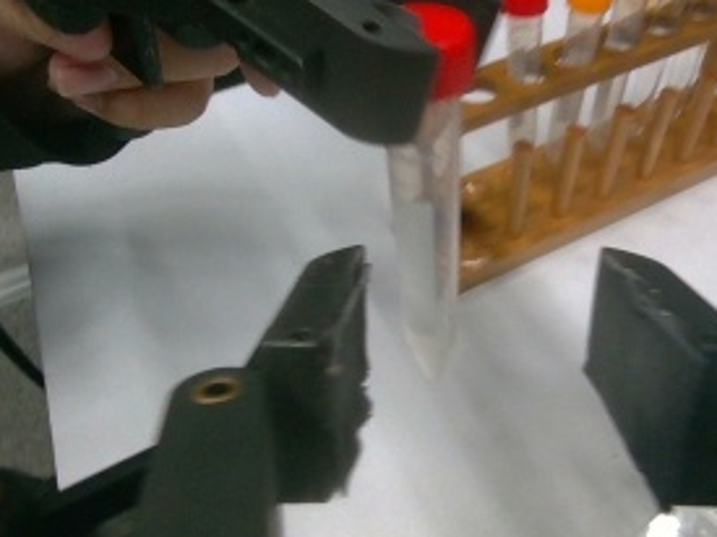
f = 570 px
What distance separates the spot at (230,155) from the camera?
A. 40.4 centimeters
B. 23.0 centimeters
A
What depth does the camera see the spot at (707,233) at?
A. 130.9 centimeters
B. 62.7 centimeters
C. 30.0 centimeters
C
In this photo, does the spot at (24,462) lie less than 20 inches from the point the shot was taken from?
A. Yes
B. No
B
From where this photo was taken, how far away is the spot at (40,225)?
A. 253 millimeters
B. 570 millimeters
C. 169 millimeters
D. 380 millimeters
D
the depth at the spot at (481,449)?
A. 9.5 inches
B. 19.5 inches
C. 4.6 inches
A
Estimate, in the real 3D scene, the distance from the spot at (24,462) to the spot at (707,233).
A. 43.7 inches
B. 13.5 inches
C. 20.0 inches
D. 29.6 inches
A
